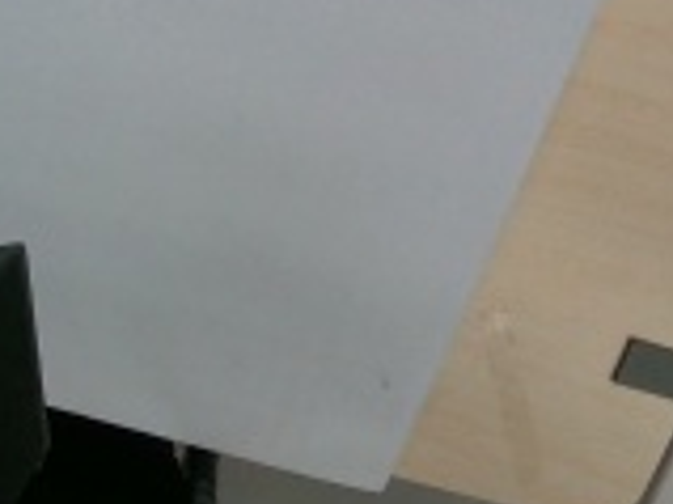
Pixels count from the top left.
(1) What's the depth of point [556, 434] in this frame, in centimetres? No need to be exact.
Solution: ~46 centimetres.
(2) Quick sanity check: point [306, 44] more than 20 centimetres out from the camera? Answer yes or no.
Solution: Yes.
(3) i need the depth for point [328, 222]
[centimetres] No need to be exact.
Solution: ~38 centimetres.
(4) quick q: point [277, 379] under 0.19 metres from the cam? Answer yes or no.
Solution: No.
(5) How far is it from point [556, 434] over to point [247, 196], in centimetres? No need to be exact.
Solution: ~20 centimetres.
